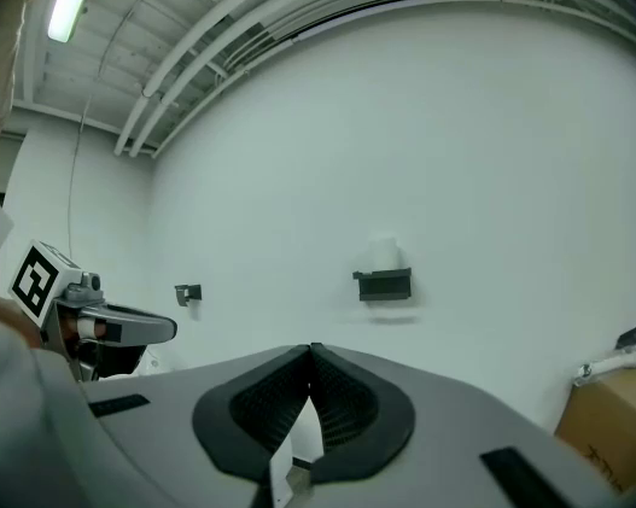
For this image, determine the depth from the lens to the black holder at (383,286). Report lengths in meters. 0.57 m
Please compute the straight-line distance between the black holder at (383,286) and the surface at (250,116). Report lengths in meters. 1.15 m
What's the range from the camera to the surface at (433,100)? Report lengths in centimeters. 50 cm
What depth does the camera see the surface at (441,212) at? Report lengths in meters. 0.51 m
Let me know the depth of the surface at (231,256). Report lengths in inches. 34 in
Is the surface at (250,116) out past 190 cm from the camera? Nope
